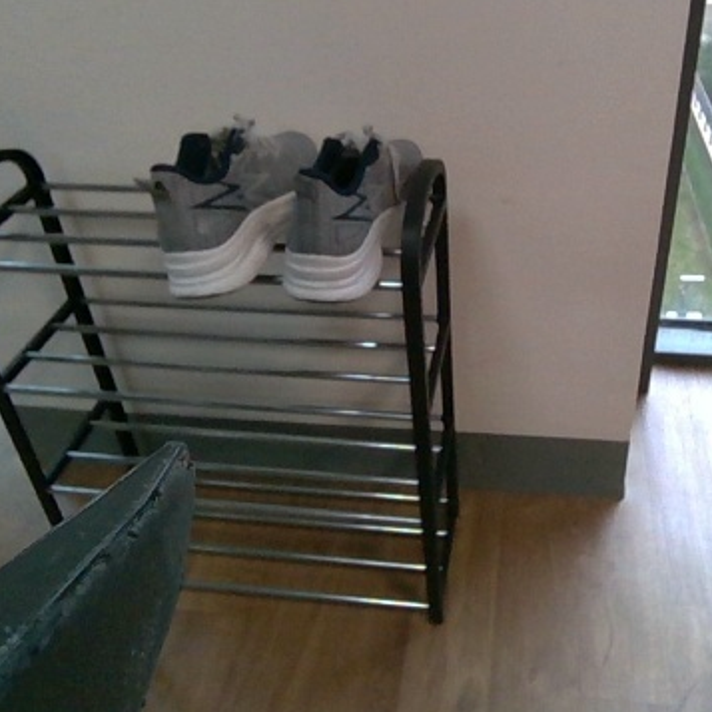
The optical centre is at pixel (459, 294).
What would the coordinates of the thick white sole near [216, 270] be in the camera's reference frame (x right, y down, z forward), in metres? (-0.222, -0.022, 0.727)
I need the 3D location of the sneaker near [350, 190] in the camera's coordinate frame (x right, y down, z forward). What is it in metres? (-0.096, -0.091, 0.696)
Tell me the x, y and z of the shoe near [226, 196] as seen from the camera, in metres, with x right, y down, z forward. (-0.207, -0.087, 0.706)
